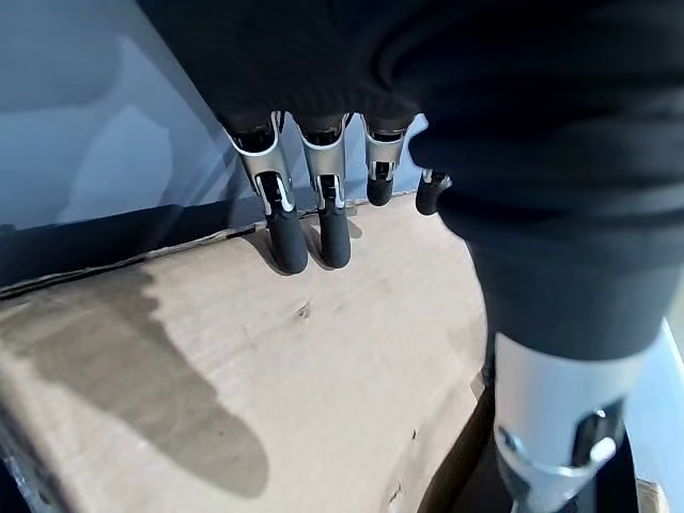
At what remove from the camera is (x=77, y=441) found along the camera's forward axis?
0.090 metres

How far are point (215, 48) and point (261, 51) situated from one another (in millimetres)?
10

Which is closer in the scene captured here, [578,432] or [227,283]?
[578,432]

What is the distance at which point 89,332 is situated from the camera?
104 millimetres

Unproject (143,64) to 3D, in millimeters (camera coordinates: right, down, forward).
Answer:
(-67, -70, 111)

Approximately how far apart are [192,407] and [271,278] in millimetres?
62

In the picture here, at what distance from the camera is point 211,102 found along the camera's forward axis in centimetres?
8.8

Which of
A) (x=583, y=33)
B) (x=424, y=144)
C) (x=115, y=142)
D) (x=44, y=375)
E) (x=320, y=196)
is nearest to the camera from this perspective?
(x=583, y=33)

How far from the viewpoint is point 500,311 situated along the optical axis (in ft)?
0.216

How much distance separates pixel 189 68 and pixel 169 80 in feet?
0.183

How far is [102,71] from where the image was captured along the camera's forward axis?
4.10 inches

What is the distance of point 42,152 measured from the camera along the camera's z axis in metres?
0.106

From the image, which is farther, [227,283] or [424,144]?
[227,283]

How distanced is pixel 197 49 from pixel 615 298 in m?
0.092

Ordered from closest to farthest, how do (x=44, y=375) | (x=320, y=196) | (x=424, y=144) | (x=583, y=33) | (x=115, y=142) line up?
(x=583, y=33)
(x=424, y=144)
(x=44, y=375)
(x=115, y=142)
(x=320, y=196)

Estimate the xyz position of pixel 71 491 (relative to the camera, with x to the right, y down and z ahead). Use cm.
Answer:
(-7.1, 5.5, 8.6)

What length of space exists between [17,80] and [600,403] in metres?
0.161

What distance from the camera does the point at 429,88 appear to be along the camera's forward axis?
0.056m

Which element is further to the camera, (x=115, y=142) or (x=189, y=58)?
(x=115, y=142)

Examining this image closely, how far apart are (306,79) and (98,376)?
3.95 inches

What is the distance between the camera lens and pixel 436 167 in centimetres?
6.2

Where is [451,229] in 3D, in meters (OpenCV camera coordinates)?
(0.021, -0.009, 0.067)

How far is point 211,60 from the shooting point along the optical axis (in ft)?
0.241
